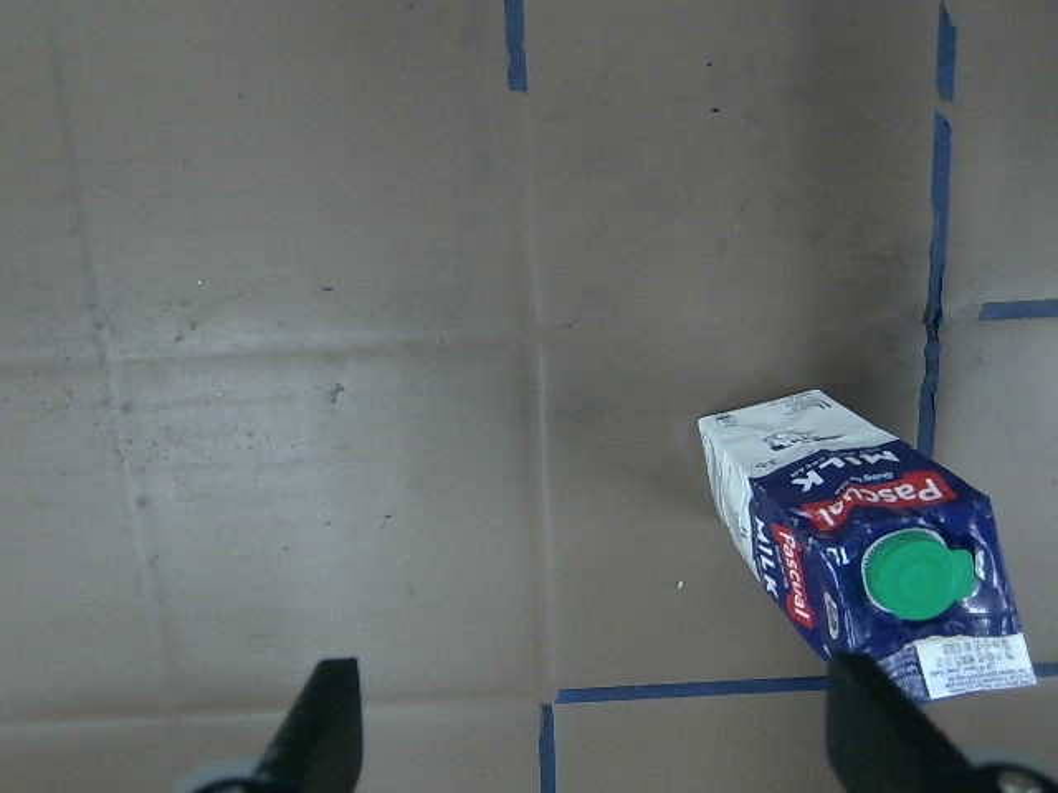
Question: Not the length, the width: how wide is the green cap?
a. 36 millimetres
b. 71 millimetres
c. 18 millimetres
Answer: a. 36 millimetres

